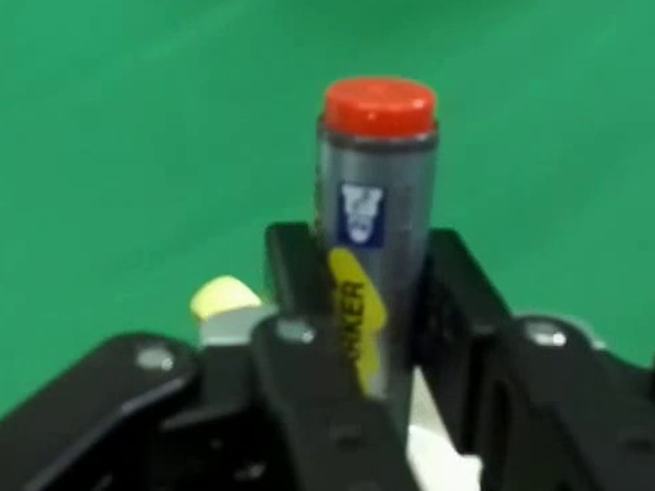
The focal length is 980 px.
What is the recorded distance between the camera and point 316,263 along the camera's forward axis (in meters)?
0.154

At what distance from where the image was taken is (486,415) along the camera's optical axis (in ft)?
0.459

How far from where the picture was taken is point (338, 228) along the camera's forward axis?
15.9cm

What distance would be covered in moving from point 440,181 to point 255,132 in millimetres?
73

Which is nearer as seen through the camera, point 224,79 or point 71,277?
point 71,277

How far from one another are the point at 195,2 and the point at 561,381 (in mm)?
322

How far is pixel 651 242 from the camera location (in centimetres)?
35.5

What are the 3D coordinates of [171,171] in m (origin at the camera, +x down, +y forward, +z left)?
(-0.029, 0.377, 0.061)

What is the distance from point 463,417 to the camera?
14.7 cm

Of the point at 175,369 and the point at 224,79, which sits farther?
the point at 224,79

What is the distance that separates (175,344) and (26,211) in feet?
0.887

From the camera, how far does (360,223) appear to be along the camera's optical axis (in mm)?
157

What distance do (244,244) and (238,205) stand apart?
1.6cm

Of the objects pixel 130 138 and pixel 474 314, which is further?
pixel 130 138

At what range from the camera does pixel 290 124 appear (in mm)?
382

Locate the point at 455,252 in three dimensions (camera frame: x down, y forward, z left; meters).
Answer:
(0.001, 0.161, -0.020)

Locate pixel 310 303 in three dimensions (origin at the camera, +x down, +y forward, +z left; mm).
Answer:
(8, 141, 3)

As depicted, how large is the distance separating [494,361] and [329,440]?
0.040 meters

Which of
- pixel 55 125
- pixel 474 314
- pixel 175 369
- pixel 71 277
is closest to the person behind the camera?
pixel 175 369

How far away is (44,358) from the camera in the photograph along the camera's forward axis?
350 mm

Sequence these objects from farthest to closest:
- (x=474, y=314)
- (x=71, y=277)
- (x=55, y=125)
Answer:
(x=55, y=125)
(x=71, y=277)
(x=474, y=314)

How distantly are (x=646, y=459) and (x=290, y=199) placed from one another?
10.77 inches

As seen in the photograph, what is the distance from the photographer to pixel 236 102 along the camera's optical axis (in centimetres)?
38.8
